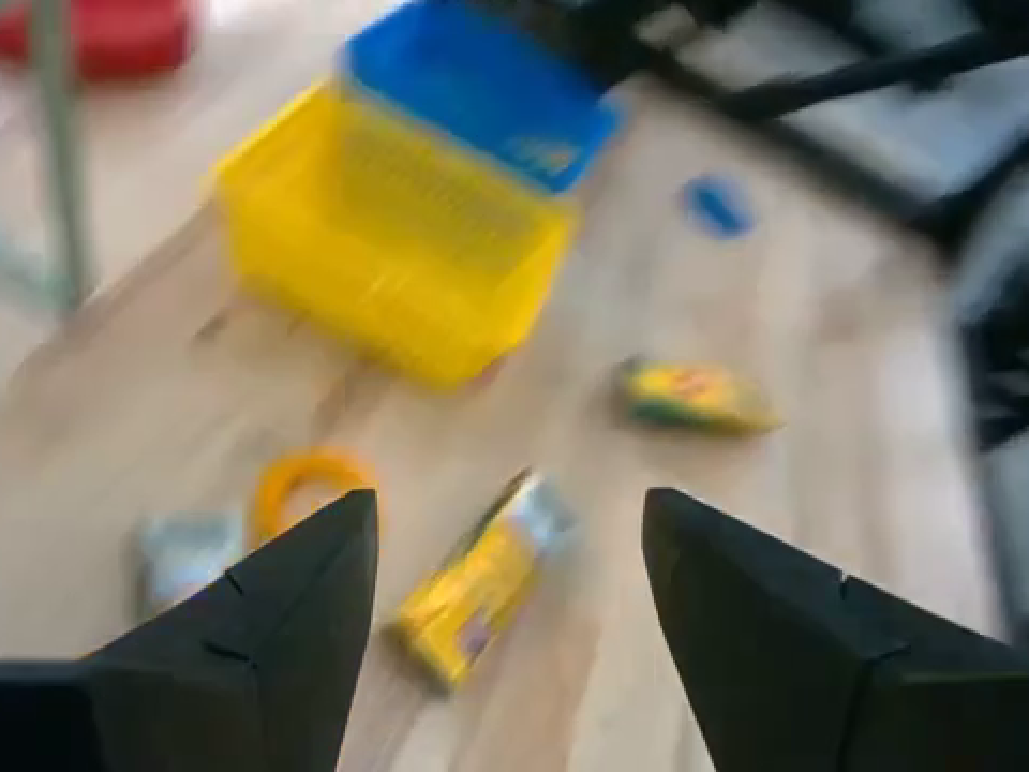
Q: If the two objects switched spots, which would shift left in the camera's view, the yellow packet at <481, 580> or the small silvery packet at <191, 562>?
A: the yellow packet
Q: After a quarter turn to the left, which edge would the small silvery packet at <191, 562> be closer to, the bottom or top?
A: bottom
